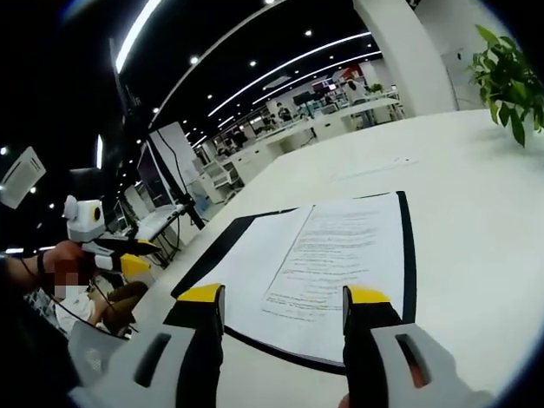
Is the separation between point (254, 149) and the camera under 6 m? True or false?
True
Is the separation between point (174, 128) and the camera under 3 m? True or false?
False
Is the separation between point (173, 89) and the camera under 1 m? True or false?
False
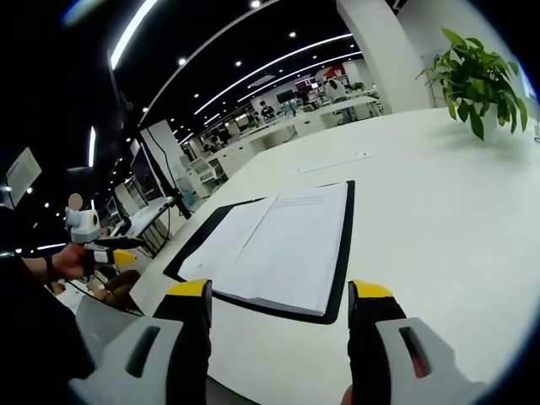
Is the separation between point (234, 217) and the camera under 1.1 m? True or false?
True
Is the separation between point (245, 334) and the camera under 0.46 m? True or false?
True
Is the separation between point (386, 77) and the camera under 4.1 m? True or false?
True
